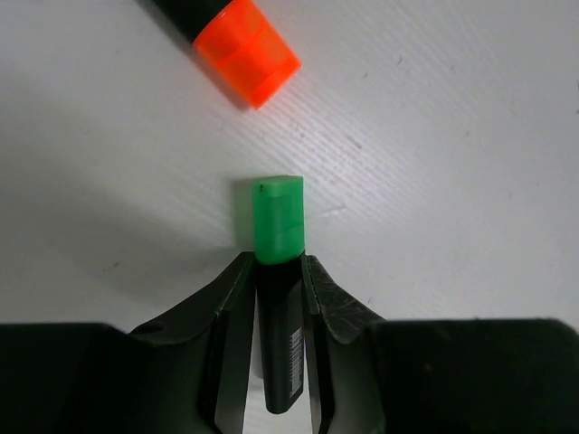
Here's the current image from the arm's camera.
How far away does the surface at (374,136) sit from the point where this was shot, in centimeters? approx. 16.6 centimeters
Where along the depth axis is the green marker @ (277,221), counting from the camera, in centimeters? approx. 13.6 centimeters
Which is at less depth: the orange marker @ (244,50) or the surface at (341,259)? the orange marker @ (244,50)
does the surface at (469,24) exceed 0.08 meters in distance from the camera yes
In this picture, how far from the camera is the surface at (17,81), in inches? approx. 4.6 inches
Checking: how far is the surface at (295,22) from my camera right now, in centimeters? approx. 14.4 centimeters
